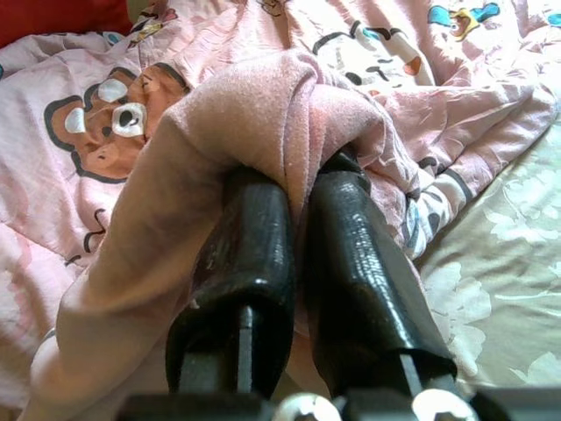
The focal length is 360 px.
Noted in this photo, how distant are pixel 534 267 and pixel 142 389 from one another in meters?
0.37

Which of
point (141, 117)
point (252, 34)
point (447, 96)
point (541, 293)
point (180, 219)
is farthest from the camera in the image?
point (252, 34)

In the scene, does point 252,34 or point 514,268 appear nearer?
point 514,268

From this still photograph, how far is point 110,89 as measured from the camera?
501 millimetres

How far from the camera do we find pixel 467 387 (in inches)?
11.55

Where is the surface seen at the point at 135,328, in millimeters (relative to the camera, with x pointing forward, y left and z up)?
(119, 49, -42)

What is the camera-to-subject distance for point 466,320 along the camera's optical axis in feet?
1.06

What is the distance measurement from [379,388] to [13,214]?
1.375 ft

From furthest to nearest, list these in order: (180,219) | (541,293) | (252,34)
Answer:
1. (252,34)
2. (541,293)
3. (180,219)

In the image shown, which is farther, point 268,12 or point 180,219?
point 268,12

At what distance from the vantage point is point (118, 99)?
486 millimetres

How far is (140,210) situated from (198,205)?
17 millimetres

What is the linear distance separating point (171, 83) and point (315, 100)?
0.46m

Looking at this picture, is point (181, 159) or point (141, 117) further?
point (141, 117)

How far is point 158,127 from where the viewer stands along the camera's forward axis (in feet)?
0.27

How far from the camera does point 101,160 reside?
433 millimetres

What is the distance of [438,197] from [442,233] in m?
0.04

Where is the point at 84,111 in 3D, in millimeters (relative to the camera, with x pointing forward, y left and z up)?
(466, 258, 124)

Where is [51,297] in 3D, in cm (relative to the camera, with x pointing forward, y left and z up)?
(31.4, 20.4, -8.4)

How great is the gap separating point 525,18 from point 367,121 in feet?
2.04

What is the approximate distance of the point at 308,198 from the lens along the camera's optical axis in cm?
7.2

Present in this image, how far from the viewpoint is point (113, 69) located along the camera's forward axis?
1.731ft

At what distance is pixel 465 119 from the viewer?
38.2 centimetres
